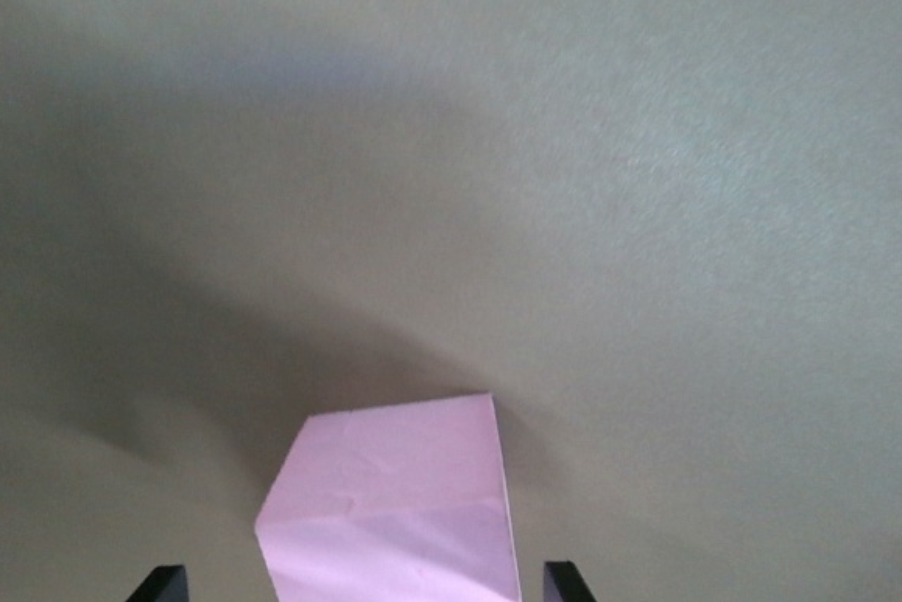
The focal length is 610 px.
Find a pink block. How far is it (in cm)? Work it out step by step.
Position in the image: (384, 521)
Opposite edges: (266, 566), (512, 535)
Apparent span = √((512 - 266)² + (566 - 535)²) = 248 px
Actual span ≈ 6.4 cm
Distance from the camera = focal length × actual span / apparent span = 610 × 6.4 / 248 = 15.7 cm
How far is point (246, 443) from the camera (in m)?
0.21
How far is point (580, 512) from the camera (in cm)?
21.3
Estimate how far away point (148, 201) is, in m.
0.18
